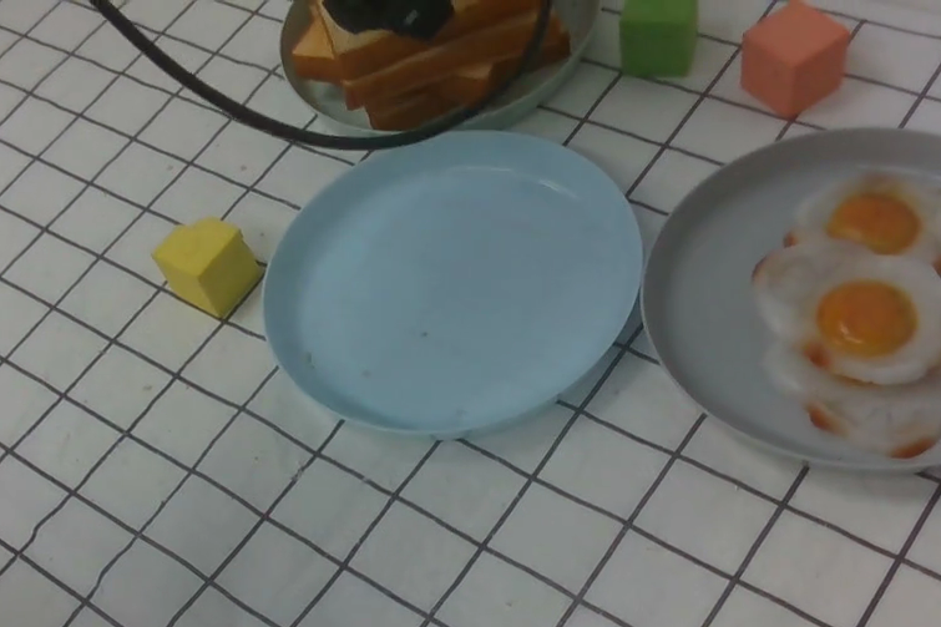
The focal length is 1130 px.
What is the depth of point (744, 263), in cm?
52.7
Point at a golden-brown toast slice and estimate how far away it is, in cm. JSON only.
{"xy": [367, 51], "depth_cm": 58.2}
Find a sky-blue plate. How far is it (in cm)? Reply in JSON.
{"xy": [456, 263], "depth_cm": 57.0}
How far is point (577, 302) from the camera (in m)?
0.539
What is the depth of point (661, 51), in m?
0.594
